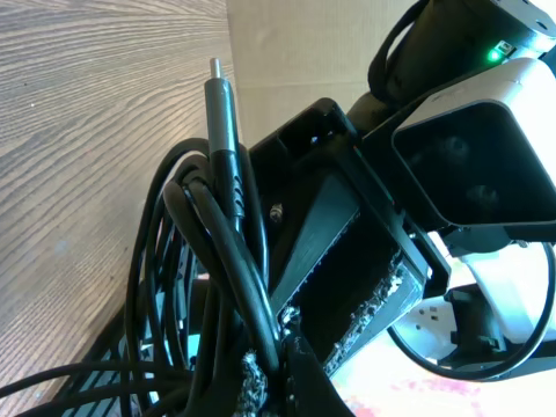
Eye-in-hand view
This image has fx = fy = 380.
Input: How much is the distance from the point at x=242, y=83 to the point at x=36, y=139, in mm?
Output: 621
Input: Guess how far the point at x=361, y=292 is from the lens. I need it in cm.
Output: 13.9
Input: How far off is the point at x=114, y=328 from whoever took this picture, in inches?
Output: 15.4
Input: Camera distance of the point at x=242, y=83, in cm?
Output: 86.6
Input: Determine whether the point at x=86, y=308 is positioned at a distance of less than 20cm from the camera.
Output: no
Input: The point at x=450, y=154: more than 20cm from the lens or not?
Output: no
